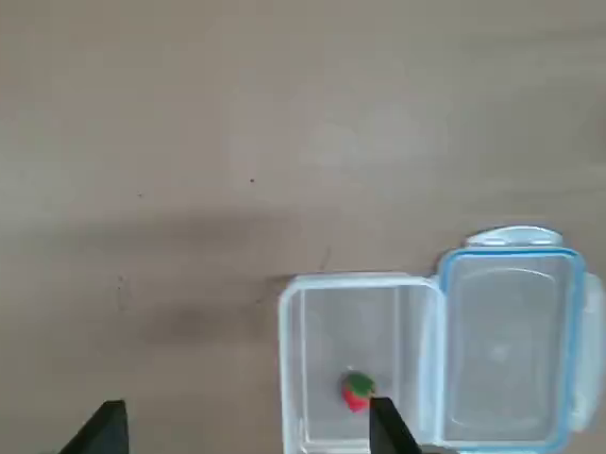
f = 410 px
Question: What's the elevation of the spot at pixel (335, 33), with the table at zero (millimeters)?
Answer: 0 mm.

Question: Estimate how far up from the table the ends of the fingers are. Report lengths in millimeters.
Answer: 243 mm.

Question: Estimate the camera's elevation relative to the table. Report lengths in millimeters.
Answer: 388 mm.

